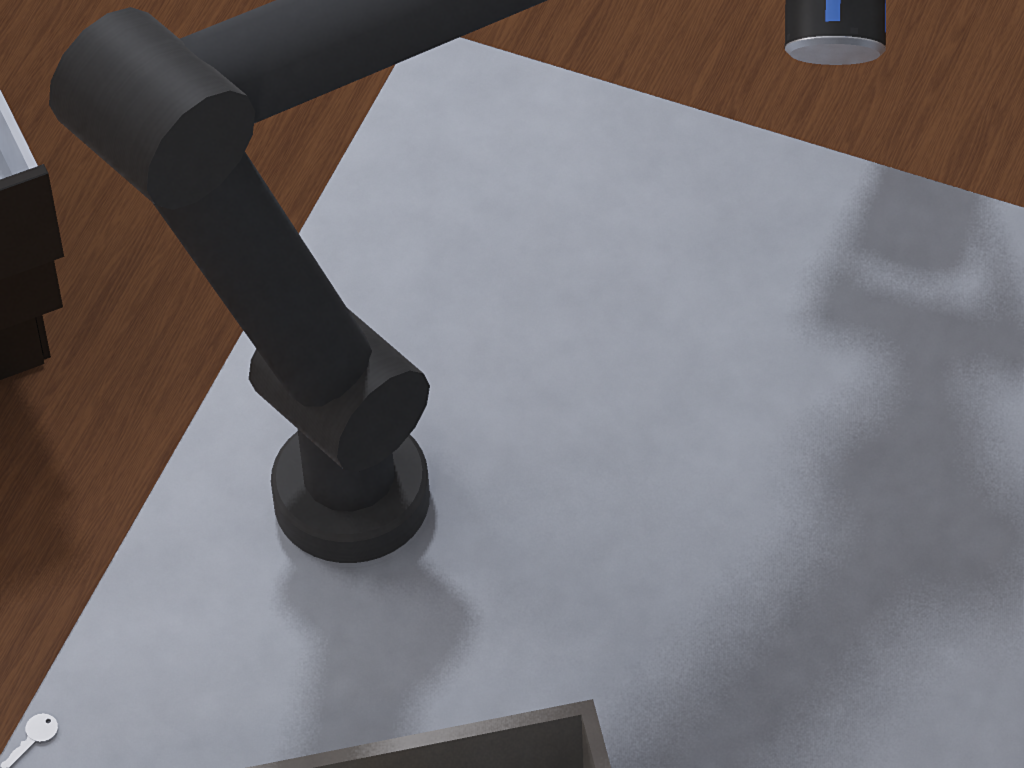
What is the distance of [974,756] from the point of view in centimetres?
294.8

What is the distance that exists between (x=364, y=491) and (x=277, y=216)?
13.57 inches

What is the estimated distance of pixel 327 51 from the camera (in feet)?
8.699

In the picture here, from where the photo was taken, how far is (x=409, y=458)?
3070mm

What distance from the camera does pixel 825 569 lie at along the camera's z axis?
119.82 inches

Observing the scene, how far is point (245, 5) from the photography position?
4.546 m

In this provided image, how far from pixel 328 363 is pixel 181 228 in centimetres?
22.5

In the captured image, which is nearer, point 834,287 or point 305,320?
point 305,320

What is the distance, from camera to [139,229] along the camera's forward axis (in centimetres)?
437.0

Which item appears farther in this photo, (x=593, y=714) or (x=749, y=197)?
(x=749, y=197)

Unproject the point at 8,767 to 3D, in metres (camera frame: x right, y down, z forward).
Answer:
(-0.350, 0.267, 2.964)

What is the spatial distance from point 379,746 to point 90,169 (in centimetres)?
164.6

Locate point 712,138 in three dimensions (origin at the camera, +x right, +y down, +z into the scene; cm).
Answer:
(15.4, -18.9, 328.2)

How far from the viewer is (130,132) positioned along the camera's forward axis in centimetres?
256.5

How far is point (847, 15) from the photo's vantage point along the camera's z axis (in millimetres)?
3097

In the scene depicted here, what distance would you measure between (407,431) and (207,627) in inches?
8.08

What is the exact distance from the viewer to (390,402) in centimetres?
294.4

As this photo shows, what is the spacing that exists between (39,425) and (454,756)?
1.412 meters

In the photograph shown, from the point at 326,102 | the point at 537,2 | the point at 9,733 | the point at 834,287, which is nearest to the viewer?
the point at 537,2

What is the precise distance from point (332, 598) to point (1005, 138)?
1.558m

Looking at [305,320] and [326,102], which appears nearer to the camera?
[305,320]

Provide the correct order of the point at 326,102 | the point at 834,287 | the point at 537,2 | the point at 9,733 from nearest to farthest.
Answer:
the point at 537,2 < the point at 834,287 < the point at 9,733 < the point at 326,102

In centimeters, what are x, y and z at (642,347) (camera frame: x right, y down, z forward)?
(9.7, -2.7, 316.6)
